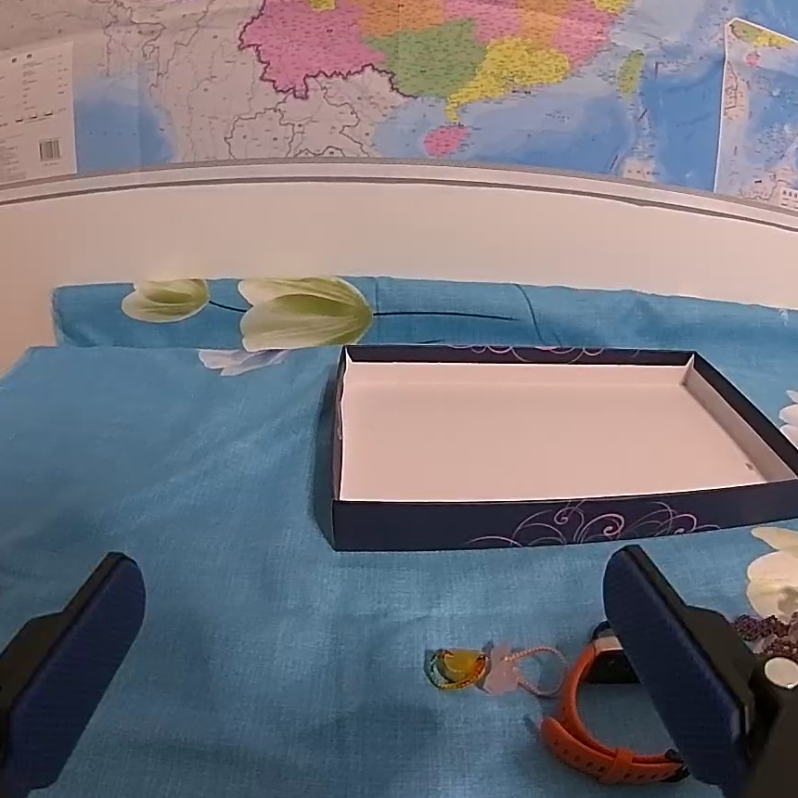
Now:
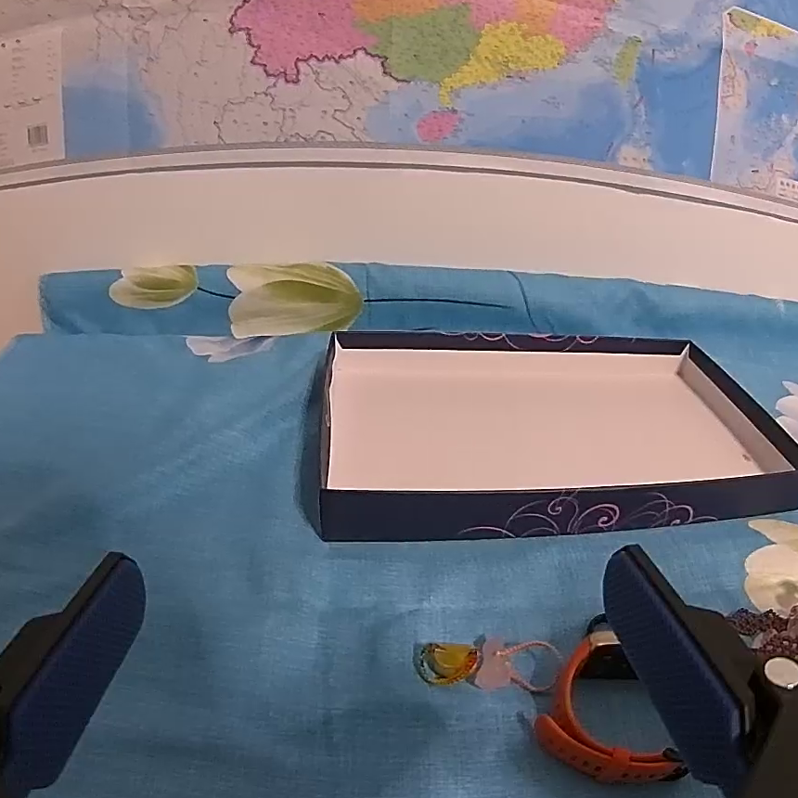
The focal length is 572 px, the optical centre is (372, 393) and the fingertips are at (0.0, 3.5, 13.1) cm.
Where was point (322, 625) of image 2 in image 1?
[333, 632]
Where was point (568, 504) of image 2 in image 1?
[573, 514]
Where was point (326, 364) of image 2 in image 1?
[337, 376]
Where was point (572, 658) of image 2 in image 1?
[577, 663]
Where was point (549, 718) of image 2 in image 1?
[555, 721]
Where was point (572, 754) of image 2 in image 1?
[575, 756]
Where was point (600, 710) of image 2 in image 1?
[603, 713]
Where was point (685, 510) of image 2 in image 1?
[688, 519]
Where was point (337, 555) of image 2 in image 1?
[347, 563]
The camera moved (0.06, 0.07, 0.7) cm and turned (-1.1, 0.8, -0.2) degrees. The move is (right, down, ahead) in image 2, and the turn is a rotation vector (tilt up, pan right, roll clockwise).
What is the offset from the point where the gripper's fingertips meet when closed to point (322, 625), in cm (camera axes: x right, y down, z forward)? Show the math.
Match in image 1: (333, 632)
Lens distortion: small
Without the rotation = (333, 632) rotated by (1.1, -0.8, 0.2) degrees = (324, 619)
Parallax in y = 619 − 625 = -6 px, too small to triangulate
Depth by eye ≈ 22.4 cm
Right of the camera ≈ -2.1 cm
Down from the camera ≈ 9.7 cm
From the fingertips = (right, down, depth) − fingertips = (-2.1, 9.7, 22.4) − (0.0, 3.5, 13.1) = (-2.1, 6.2, 9.3) cm
Between the fingers? no
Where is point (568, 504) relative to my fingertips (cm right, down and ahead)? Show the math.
Match in image 1: (573, 514)
Lens distortion: small
Without the rotation = (573, 514) rotated by (1.1, -0.8, 0.2) degrees = (563, 503)
Parallax in x = 563 − 568 = -5 px, too small to triangulate
Depth by eye ≈ 26.1 cm
Right of the camera ≈ 9.5 cm
Down from the camera ≈ 5.3 cm
From the fingertips = (right, down, depth) − fingertips = (9.5, 5.3, 26.1) − (0.0, 3.5, 13.1) = (9.5, 1.8, 13.0) cm
Between the fingers? no
